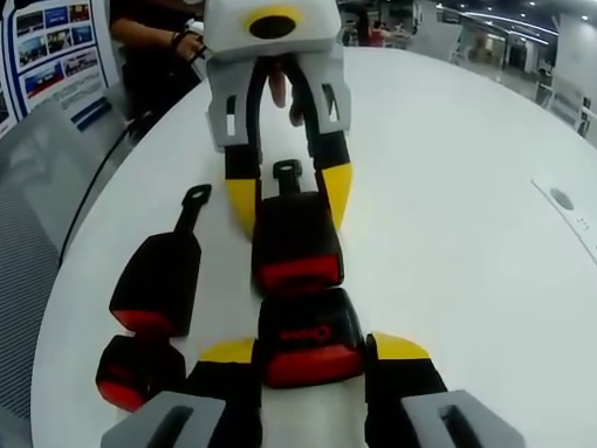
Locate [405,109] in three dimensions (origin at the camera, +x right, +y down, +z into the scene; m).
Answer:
(0.181, -0.198, 0.363)

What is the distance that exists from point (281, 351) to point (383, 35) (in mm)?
5197

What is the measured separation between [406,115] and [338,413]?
1.293 ft

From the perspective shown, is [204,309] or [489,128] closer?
[204,309]

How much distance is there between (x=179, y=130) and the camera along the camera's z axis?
15.82 inches

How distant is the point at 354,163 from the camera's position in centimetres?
24.6

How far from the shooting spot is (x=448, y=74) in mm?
664

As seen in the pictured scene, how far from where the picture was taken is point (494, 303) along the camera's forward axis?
0.12m

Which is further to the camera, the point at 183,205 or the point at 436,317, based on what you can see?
the point at 183,205

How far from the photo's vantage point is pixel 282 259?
12.9cm

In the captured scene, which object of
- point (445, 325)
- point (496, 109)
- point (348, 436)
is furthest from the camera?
point (496, 109)

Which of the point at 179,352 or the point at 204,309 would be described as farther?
the point at 204,309

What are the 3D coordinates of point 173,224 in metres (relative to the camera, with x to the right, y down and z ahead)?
(-0.115, -0.001, 0.209)

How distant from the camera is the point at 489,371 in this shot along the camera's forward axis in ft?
0.29

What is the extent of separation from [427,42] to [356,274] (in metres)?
1.73

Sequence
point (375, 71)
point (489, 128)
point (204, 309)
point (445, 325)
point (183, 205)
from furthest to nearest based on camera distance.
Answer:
point (375, 71) → point (489, 128) → point (183, 205) → point (204, 309) → point (445, 325)

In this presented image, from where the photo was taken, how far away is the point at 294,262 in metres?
0.13

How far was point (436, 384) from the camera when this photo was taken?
0.06 metres

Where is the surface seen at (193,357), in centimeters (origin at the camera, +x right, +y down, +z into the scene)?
(-6.2, 7.8, 12.1)

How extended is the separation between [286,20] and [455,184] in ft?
0.68

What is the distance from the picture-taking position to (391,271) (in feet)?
0.49

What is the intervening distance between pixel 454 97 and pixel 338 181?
504 mm

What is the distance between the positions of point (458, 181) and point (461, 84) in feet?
2.02
